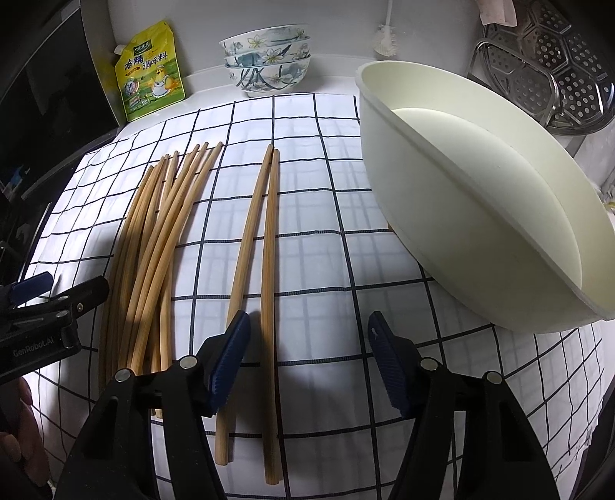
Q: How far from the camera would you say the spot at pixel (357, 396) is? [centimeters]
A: Approximately 10.5 cm.
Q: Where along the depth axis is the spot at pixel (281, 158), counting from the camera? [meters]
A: 0.192 m or so.
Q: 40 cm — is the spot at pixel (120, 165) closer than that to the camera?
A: yes
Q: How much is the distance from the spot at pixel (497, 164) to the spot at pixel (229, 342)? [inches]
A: About 10.8 in apart.
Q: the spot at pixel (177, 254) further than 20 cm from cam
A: no
